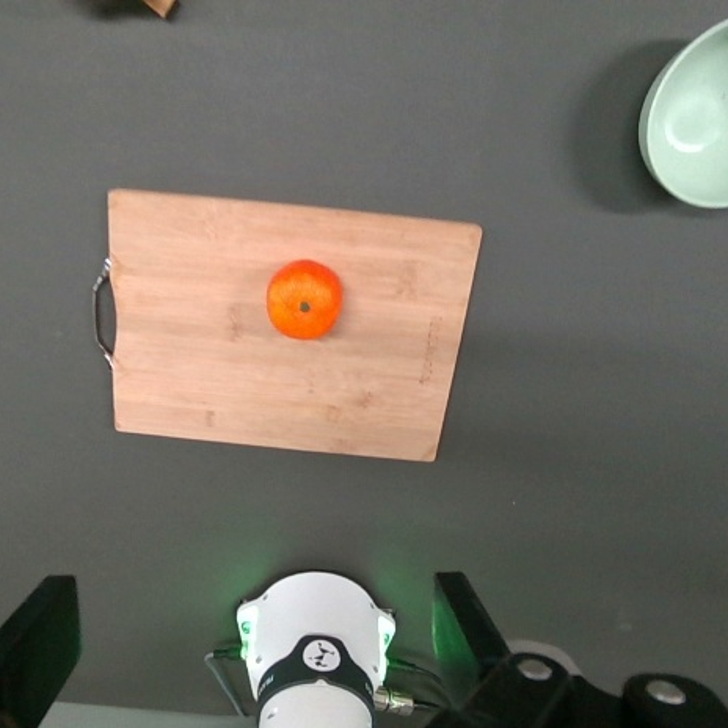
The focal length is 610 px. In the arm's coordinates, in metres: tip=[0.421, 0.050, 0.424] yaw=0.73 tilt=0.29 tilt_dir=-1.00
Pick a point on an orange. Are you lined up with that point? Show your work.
Orange: pixel (306, 300)
Going straight down, the gripper lands at: (303, 295)
Offset right in the picture ≈ 0.003 m
Offset up in the picture ≈ -0.004 m
Picture right, in the arm's axes = (cos(yaw), sin(yaw)) = (cos(0.73), sin(0.73)) = (0.745, 0.667)
Picture up, in the arm's axes = (-sin(yaw), cos(yaw)) = (-0.667, 0.745)
Move = offset right · picture right + offset up · picture up = 0.003 · (0.745, 0.667) + (-0.004) · (-0.667, 0.745) = (0.005, -0.001) m
Target = tip + move = (0.421, 0.050) + (0.005, -0.001) = (0.426, 0.049) m
Length of the move = √(0.005² + (-0.001)²) = 0.005 m
Lined up (within 0.02 m)? 0.005 < 0.02, so yes
